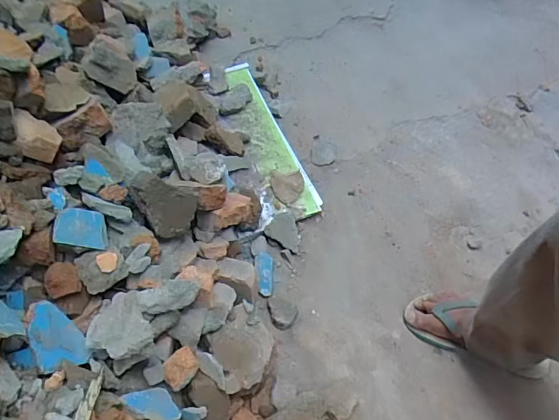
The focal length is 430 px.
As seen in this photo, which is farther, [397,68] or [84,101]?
[397,68]

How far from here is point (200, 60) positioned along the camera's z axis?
115.2 cm

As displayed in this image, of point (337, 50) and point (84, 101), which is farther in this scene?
point (337, 50)

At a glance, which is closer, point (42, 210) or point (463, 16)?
point (42, 210)

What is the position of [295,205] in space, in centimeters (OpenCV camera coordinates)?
(3.6, -1.1, 100.3)

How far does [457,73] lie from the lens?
50.10 inches

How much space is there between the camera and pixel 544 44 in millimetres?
1354

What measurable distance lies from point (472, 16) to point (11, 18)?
4.322 ft

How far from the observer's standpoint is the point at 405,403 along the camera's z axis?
80.4cm

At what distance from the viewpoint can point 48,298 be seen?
0.623m

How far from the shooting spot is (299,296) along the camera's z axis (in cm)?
91.5

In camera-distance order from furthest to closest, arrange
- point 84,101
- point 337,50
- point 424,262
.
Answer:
1. point 337,50
2. point 424,262
3. point 84,101

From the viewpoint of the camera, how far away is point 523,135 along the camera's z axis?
3.891 ft

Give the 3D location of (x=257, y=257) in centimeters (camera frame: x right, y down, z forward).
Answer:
(-4.7, 10.3, 93.9)

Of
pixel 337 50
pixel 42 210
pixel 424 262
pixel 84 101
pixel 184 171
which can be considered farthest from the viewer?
pixel 337 50

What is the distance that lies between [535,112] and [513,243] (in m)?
0.471

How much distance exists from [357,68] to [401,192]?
0.446m

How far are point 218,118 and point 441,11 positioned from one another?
0.865 meters

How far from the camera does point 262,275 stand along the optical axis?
92.3cm

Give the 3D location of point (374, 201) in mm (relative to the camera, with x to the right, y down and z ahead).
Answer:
(235, -22, 1063)

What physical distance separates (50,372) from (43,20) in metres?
0.731

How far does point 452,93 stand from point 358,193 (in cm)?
45.5

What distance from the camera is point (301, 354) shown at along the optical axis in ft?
2.782
